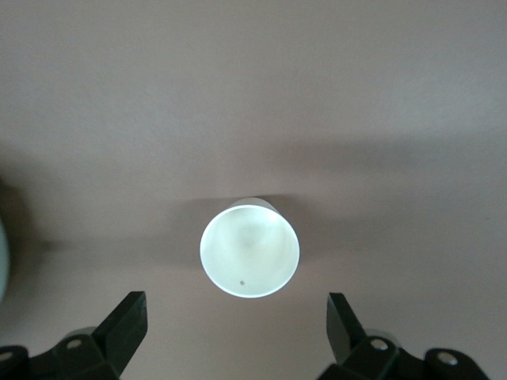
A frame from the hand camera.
side shift to align with the cup near (249, 241): right: 0.3 centimeters
fingertip advance needed to reach the cup near (249, 241): 15.5 centimeters
